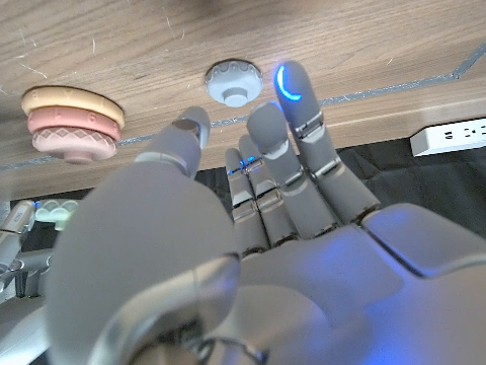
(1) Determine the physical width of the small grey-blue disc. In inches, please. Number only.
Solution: 2.3
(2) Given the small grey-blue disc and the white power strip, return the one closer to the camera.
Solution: small grey-blue disc
